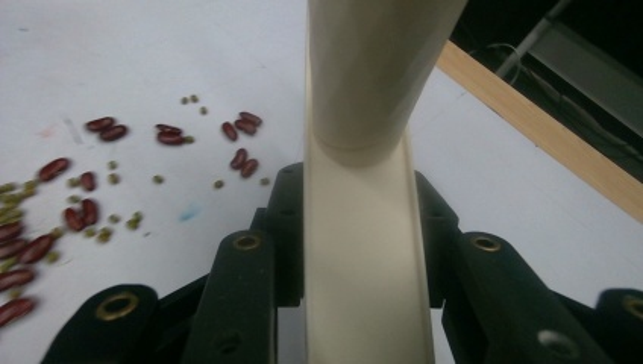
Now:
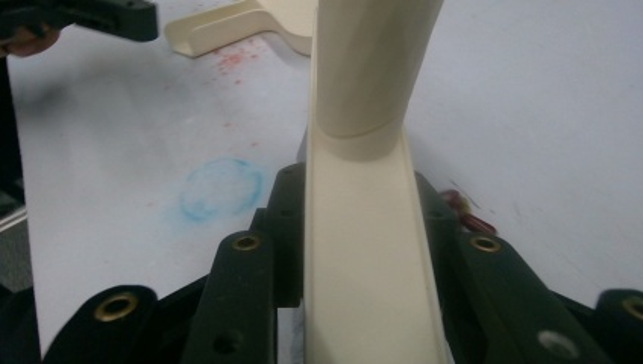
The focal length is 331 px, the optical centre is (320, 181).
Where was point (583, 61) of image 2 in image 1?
[242, 42]
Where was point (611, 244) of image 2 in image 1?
[175, 175]
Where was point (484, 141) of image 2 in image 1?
[120, 91]
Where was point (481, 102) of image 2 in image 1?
[138, 59]
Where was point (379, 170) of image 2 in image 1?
moved
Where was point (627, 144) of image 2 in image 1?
[232, 107]
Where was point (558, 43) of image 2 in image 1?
[233, 24]
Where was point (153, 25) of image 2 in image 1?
moved
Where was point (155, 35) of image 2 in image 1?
out of view
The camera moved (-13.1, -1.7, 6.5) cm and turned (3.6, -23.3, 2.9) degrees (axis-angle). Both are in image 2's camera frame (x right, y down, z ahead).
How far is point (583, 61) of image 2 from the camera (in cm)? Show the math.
Same point in image 1: (242, 42)
Lens distortion: small
Without the rotation = (242, 42) rotated by (-3.6, 23.3, -2.9) degrees = (373, 69)
Shift in x = 373 − 583 = -210 px
Pixels from centre = 373 − 320 = 53 px
Depth = (focal length × move right − pixels from centre × move ahead) ÷ shift = (331 × (-13.1) − 53 × 6.5) ÷ (-210) = (-4336.1 − 344.5) ÷ (-210) = -4680.6 ÷ (-210) = 22.3 cm
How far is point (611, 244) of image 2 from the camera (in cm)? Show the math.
Same point in image 1: (175, 175)
Lens distortion: small
Without the rotation = (175, 175) rotated by (-3.6, 23.3, -2.9) degrees = (318, 199)
Shift in x = 318 − 611 = -293 px
Pixels from centre = 318 − 320 = -2 px
Depth = (focal length × move right − pixels from centre × move ahead) ÷ shift = (331 × (-13.1) − (-2) × 6.5) ÷ (-293) = (-4336.1 − (-13)) ÷ (-293) = -4323.1 ÷ (-293) = 14.8 cm
